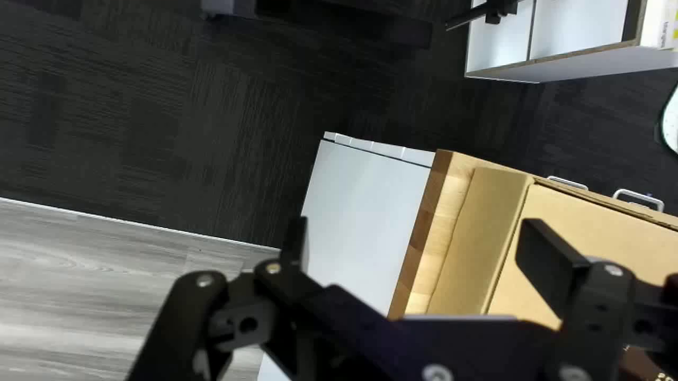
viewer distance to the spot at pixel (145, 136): 109.9 centimetres
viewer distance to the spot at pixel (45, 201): 106.4 centimetres
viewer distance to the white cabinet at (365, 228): 65.4 centimetres
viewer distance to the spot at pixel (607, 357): 7.4 centimetres
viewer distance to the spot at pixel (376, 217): 62.4 centimetres
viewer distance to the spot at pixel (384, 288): 53.4 centimetres
